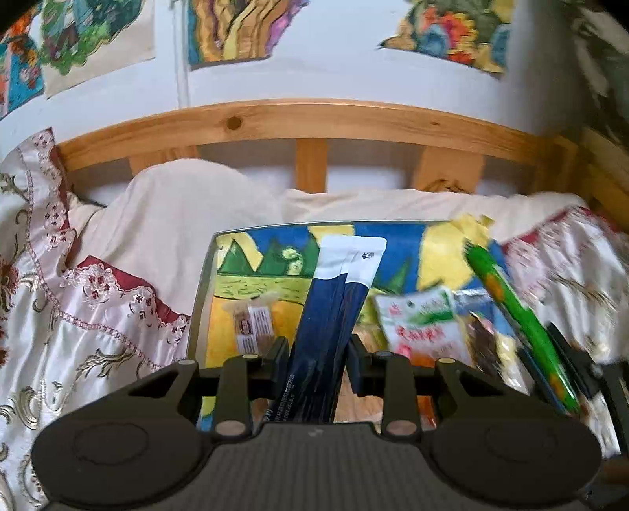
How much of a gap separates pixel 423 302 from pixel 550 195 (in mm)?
316

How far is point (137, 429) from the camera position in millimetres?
49

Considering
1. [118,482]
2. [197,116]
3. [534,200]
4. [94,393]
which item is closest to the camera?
[118,482]

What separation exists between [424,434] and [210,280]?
1.018 ft

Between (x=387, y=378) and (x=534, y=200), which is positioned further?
(x=534, y=200)

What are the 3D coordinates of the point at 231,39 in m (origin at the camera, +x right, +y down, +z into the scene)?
(-0.125, -0.343, 0.310)

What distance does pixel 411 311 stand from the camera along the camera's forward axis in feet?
0.988

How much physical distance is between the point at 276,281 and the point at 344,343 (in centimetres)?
20.4

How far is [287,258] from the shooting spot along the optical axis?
1.161 ft

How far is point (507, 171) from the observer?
42.9 centimetres

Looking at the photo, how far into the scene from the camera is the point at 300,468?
0.045 m

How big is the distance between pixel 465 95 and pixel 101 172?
63.0 cm

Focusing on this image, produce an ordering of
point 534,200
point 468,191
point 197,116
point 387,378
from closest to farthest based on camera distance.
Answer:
point 387,378
point 197,116
point 534,200
point 468,191

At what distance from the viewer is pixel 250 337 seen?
10.48 inches

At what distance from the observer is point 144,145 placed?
347 millimetres

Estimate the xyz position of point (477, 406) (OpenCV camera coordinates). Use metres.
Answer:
(0.042, 0.035, 0.062)

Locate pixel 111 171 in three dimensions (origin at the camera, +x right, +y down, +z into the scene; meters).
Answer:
(-0.338, -0.168, 0.371)

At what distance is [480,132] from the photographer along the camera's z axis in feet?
1.194

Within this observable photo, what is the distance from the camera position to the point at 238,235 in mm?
353

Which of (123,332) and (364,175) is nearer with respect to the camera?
(123,332)

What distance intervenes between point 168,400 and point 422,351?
250mm

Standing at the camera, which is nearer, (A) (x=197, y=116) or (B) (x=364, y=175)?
(A) (x=197, y=116)

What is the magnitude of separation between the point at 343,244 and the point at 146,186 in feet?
0.975
